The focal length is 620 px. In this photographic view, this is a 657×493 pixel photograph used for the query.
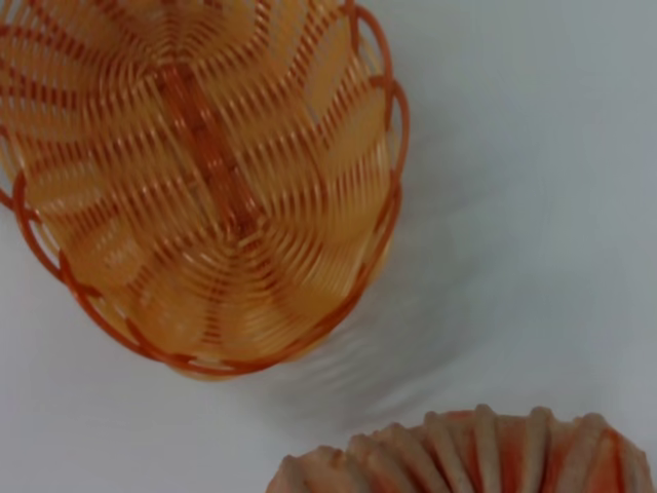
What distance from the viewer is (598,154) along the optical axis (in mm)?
236

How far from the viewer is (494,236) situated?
228 millimetres

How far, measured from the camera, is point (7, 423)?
21.3cm

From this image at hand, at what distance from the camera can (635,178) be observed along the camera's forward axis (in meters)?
0.233

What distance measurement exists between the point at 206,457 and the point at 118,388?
3.9 centimetres

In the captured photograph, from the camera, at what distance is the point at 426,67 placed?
0.247 meters

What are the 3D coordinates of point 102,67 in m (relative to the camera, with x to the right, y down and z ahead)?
(-0.083, -0.064, 0.224)

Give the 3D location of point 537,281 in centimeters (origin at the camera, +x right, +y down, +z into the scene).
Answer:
(7.2, 1.2, 22.3)

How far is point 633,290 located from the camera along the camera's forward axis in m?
0.222

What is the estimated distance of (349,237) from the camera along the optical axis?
0.654 feet

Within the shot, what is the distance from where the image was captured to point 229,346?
18.7 centimetres

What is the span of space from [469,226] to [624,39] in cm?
10.1

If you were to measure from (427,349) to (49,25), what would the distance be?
0.172 meters

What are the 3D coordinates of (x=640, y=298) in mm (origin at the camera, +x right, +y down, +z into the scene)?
(107, 18, 221)

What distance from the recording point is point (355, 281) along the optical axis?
18.1cm

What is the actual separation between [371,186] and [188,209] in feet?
0.210

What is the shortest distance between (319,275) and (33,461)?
114mm
